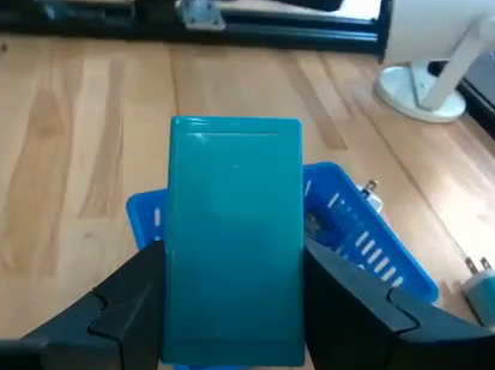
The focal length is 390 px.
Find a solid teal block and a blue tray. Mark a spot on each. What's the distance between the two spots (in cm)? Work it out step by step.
Solid teal block: pixel (234, 208), depth ≈ 9.8 cm
Blue tray: pixel (357, 234), depth ≈ 26.1 cm
Difference in the image plane ≈ 10.0 cm
Depth difference = 26.1 - 9.8 = 16.3 cm
Total distance = √(difference in the image plane² + depth difference²) = √(10.0² + 16.3²) = 19.1 cm
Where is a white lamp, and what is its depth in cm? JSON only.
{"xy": [458, 19], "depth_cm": 36.6}
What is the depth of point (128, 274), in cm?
8.2
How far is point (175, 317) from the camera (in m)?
0.094
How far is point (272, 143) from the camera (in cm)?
10.1
